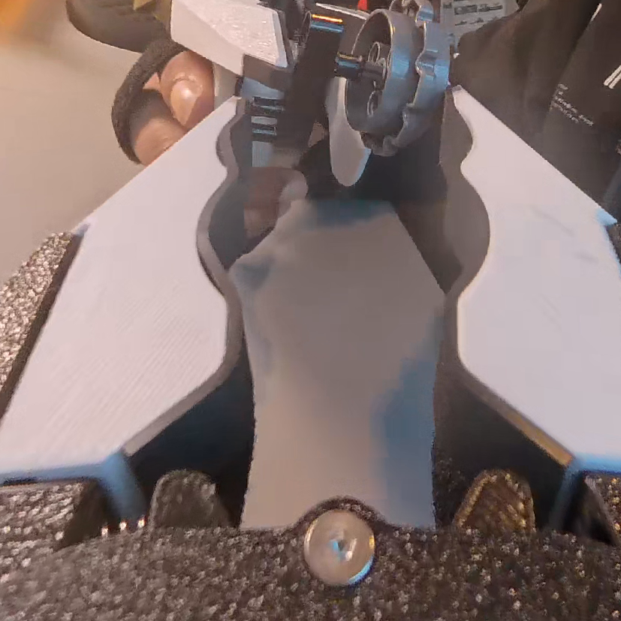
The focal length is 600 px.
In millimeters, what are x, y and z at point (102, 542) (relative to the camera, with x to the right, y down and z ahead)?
(-17, 19, 60)

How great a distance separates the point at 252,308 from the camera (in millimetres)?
298

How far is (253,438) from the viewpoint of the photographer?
0.237 m

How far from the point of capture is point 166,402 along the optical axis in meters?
0.074

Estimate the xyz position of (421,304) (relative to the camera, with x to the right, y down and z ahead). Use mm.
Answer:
(64, -6, 343)

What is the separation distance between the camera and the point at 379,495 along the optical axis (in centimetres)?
24.6

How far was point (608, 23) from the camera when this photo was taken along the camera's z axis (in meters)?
0.280

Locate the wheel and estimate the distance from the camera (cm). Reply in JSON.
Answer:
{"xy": [395, 76], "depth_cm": 12.7}

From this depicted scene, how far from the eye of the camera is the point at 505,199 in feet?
0.317

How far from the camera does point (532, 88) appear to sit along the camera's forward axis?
0.331m

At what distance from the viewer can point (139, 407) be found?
7.4 cm
